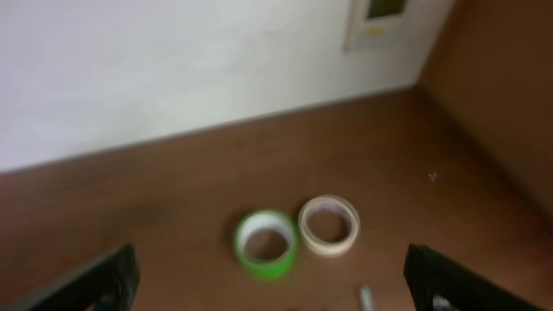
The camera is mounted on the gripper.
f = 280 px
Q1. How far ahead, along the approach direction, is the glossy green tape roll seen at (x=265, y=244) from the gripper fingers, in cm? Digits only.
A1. 28

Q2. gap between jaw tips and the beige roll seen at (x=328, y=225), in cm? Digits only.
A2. 40

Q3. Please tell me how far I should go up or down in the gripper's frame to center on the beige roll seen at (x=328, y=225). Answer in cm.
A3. down by 23

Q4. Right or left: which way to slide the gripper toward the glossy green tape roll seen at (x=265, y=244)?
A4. left

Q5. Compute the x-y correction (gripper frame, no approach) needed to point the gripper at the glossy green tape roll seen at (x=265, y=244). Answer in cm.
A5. left by 2; down by 25

